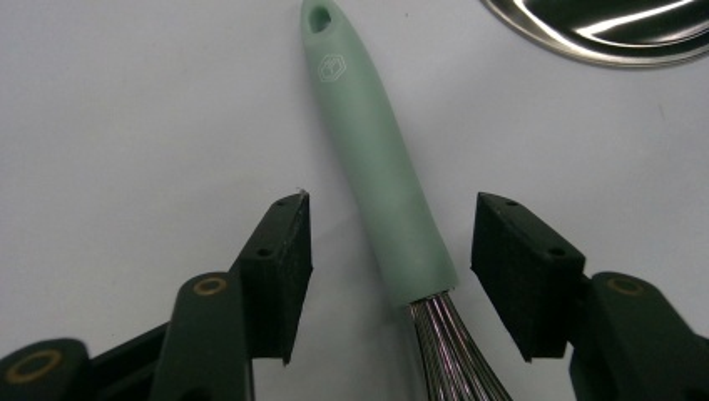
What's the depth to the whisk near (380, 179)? 5 inches
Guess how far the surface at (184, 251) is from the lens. 5 inches
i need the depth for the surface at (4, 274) 5 inches
